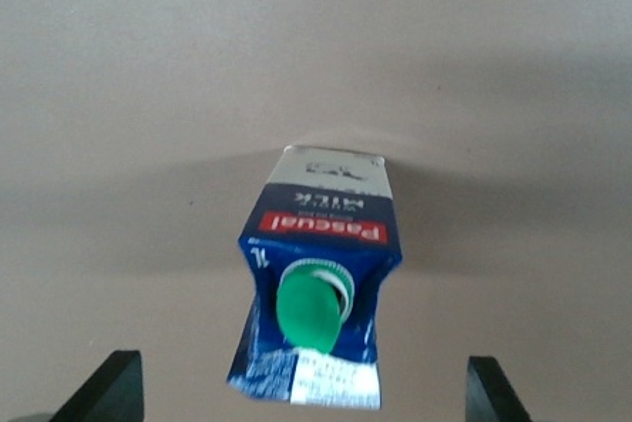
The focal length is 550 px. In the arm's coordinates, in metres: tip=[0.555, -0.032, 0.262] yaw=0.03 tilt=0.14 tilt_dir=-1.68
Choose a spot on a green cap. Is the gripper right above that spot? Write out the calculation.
Green cap: pixel (312, 312)
Going straight down, the gripper lands at: (316, 302)
Offset right in the picture ~ -0.002 m
Offset up in the picture ~ -0.004 m
Picture right, in the arm's axes = (cos(yaw), sin(yaw)) = (cos(0.03), sin(0.03)) = (1.000, 0.030)
Picture up, in the arm's axes = (-sin(yaw), cos(yaw)) = (-0.030, 1.000)
Move = offset right * picture right + offset up * picture up = -0.002 * (1.000, 0.030) + (-0.004) * (-0.030, 1.000) = (-0.002, -0.004) m
Goal = tip + move = (0.555, -0.032) + (-0.002, -0.004) = (0.553, -0.036) m
Length of the move = sqrt((-0.002)**2 + (-0.004)**2) = 0.004 m
Lined up (within 0.02 m)? 0.004 < 0.02, so yes
